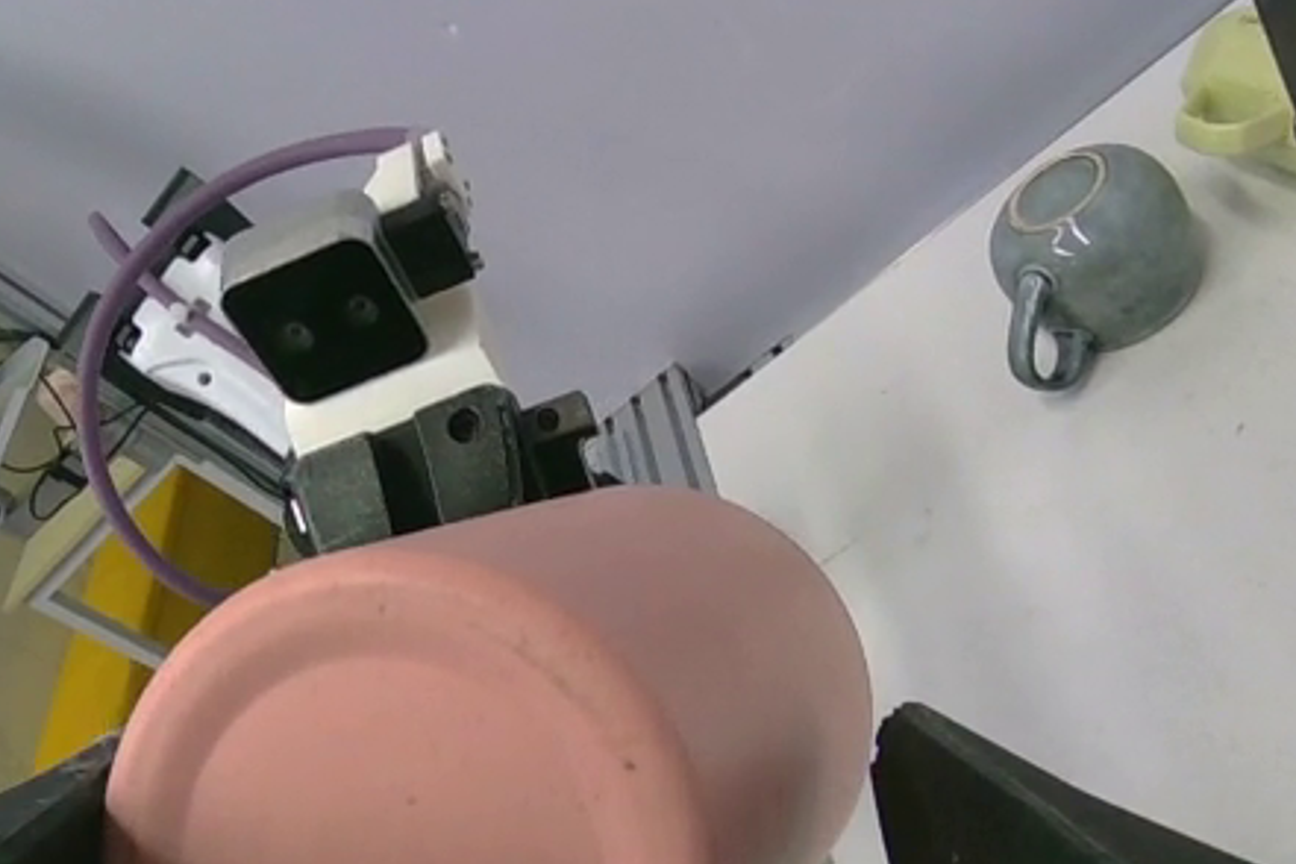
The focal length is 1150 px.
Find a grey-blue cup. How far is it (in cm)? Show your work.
Pixel: (1097, 245)
Edge pixels: (1028, 179), (1136, 340)
Size in the image = √((1136 − 1028)² + (340 − 179)²) = 194 px
True size ≈ 10.3 cm
Depth = focal length × true size / size in the image = 1150 × 10.3 / 194 = 61.1 cm
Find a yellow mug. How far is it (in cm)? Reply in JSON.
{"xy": [1235, 116], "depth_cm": 56.2}
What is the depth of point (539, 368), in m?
0.92
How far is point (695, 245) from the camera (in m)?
0.86
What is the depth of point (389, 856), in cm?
10.0
